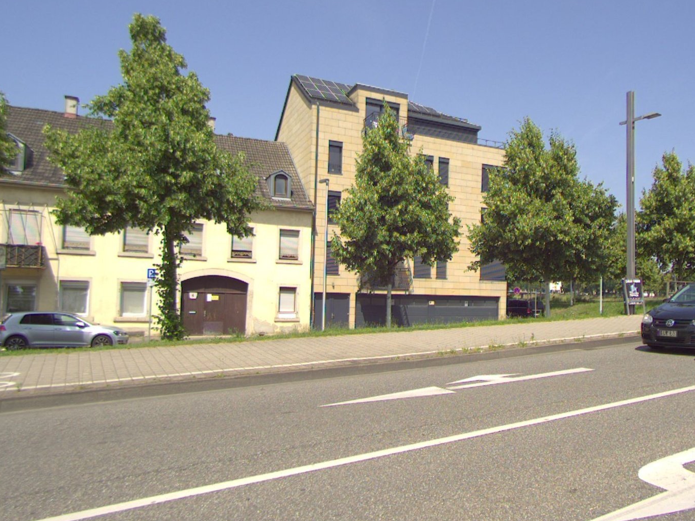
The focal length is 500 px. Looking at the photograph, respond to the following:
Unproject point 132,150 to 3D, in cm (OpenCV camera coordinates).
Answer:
(-555, -275, 1340)

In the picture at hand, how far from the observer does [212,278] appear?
2535 cm

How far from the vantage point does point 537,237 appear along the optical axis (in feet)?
57.7

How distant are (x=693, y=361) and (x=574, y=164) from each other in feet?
41.3

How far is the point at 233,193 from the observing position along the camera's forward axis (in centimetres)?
1513

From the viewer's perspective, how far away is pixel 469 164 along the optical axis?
3098cm

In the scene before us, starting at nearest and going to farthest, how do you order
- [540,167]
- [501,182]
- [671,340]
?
[671,340] < [540,167] < [501,182]

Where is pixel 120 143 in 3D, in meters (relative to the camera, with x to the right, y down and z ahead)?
(-6.12, -3.03, 14.01)

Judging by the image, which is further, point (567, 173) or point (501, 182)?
point (501, 182)

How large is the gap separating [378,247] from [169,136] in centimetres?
662

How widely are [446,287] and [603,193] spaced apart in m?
12.6

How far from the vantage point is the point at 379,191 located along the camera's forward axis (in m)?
16.5

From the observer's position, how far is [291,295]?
2659cm

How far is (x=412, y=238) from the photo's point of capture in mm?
15701

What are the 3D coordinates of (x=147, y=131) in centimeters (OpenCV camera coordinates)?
(-499, -309, 1290)

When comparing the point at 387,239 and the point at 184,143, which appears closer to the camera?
the point at 184,143

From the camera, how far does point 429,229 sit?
16.6 m

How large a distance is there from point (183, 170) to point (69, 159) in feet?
11.0

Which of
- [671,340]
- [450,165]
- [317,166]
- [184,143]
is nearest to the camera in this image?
[671,340]

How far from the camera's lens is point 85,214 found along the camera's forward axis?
1361 cm

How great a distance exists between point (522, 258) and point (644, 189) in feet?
27.3

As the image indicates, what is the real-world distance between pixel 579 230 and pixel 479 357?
38.9 feet

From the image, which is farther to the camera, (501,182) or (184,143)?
(501,182)
